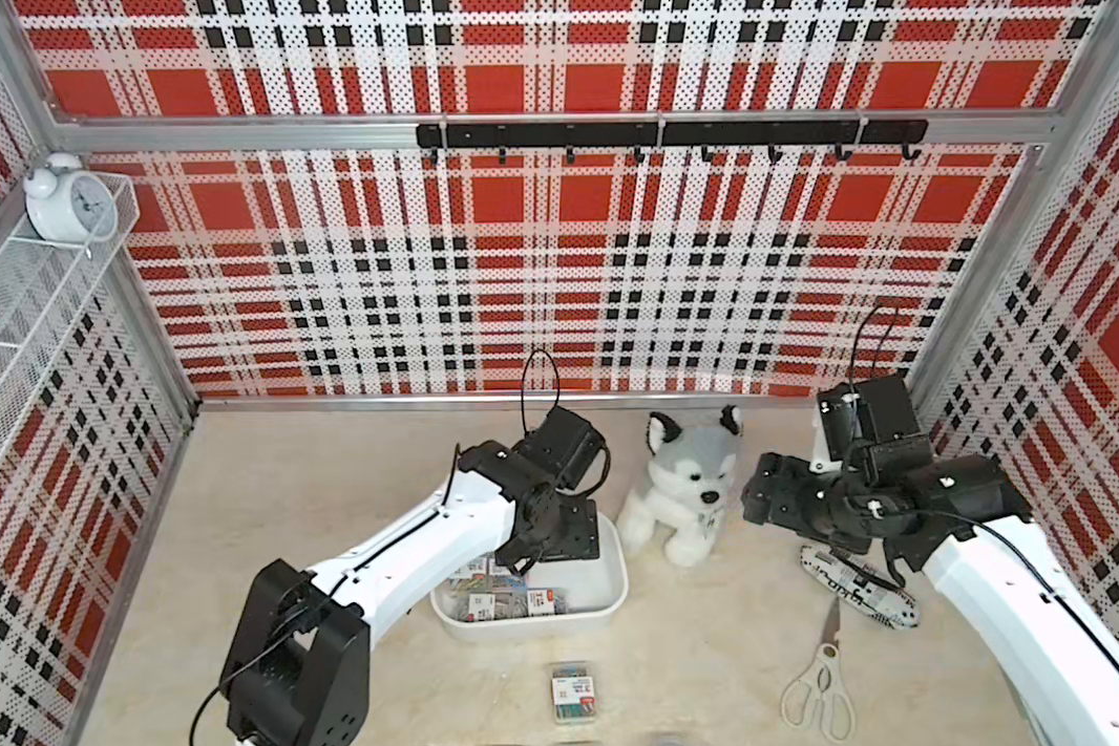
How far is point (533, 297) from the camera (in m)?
1.158
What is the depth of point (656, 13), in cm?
83.3
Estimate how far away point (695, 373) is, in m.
1.274
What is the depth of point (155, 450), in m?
1.210
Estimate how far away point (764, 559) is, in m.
1.043
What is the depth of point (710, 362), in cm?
126.5
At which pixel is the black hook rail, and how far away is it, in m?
(705, 136), 0.912 m
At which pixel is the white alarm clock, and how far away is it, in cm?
(65, 201), 81.0 cm
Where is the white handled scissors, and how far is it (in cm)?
(824, 688), 92.3 cm
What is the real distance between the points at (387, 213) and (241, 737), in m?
0.715
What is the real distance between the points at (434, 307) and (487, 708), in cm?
59.2
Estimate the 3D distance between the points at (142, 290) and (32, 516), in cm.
37.4
